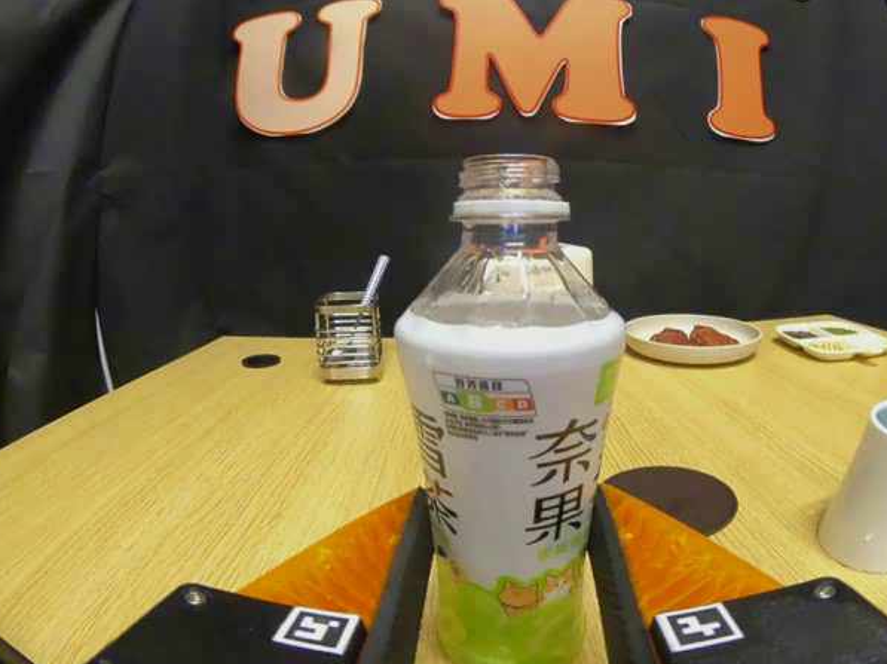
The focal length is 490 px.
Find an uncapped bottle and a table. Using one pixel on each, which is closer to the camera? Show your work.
Uncapped bottle: at (511, 435), depth ≈ 10.0 cm
Table: at (143, 479), depth ≈ 23.9 cm
Depths: 10.0 < 23.9
Answer: uncapped bottle
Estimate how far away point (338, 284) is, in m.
0.758
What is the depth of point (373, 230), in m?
0.742
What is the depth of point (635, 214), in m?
0.763
